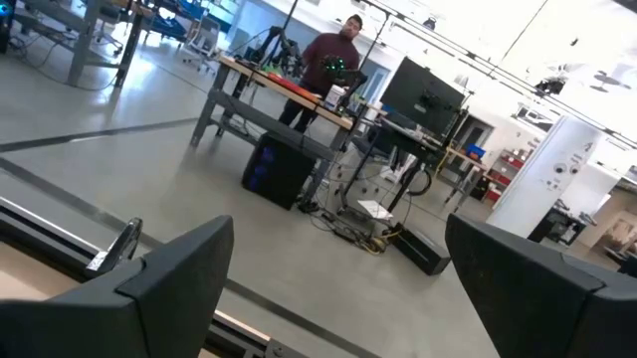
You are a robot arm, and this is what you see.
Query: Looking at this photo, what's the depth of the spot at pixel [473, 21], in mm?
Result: 3549 millimetres.
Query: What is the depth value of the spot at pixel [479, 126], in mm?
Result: 4019 millimetres.
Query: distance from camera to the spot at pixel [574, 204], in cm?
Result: 382 centimetres.
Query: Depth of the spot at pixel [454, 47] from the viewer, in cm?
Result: 363 centimetres.
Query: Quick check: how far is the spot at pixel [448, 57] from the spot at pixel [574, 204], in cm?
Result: 230 centimetres.
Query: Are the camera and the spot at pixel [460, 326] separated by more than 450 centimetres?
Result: No.
